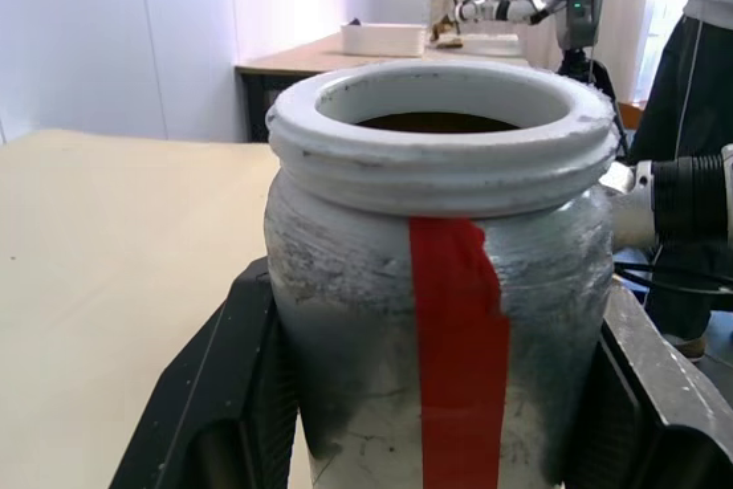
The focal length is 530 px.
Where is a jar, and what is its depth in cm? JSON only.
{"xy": [447, 350], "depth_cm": 5.9}
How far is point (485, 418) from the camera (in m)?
0.063
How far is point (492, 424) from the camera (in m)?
0.064
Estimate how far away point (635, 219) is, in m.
0.321
